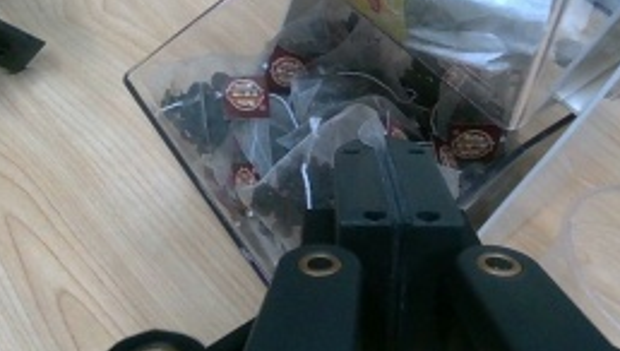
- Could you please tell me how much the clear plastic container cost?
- I'm sorry, but the photo doesn't show what the container cost.
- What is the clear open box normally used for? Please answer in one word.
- Storage
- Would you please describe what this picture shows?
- A dark gripper is positioned over a clear plastic container of mesh tea bags with dark red tags, resting on a light wood-grain surface.
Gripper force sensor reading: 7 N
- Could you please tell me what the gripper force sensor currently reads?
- The gripper force sensor reads 7 N.
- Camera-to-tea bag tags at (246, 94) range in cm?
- 22.3 centimetres
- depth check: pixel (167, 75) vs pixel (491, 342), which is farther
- pixel (167, 75)
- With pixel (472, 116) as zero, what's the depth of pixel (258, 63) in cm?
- 3.5 centimetres
